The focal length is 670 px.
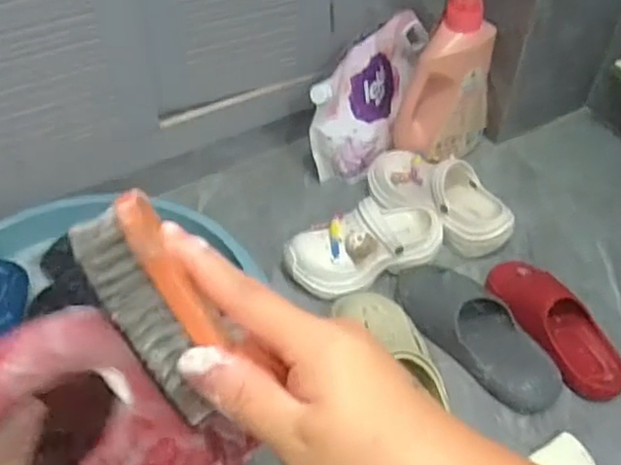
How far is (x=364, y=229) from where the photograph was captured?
39.85 inches

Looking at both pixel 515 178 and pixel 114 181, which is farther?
pixel 515 178

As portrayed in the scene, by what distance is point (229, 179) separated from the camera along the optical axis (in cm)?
120.8

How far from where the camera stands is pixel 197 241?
0.28m

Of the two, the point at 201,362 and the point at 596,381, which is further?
the point at 596,381

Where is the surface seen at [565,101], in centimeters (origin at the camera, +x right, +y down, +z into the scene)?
(53.5, -27.5, 137.6)

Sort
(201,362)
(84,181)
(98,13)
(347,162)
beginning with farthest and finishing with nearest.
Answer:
(347,162)
(84,181)
(98,13)
(201,362)

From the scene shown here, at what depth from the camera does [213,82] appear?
1.09 meters

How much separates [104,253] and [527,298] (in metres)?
0.82

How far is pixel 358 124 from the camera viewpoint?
116.5 centimetres

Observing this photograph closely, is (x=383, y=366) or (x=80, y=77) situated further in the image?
(x=80, y=77)

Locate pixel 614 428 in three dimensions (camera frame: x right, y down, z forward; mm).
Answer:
(414, 267, 906)

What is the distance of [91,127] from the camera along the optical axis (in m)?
0.97

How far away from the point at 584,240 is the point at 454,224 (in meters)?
0.25

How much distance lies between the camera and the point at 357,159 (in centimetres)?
119.5

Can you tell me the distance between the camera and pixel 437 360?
3.144 ft

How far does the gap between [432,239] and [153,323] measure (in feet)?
2.76

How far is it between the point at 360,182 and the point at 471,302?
0.33 meters

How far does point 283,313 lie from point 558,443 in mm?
742

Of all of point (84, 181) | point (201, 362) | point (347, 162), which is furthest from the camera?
point (347, 162)

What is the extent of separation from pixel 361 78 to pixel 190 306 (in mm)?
925

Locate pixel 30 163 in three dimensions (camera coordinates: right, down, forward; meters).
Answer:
(-0.394, -0.097, 0.956)

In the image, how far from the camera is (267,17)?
106.9 centimetres
